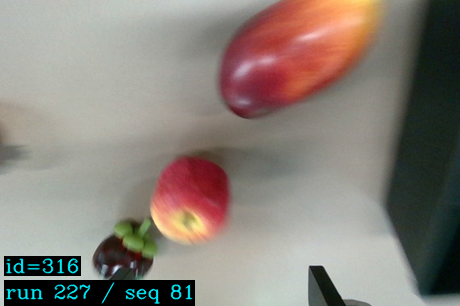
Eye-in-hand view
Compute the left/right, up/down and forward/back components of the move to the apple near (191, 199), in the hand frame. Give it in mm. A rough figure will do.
left by 30 mm, then up by 27 mm, then forward by 74 mm
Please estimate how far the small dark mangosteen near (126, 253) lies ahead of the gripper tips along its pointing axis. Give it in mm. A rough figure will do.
around 138 mm
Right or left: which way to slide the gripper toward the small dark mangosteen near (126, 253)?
left
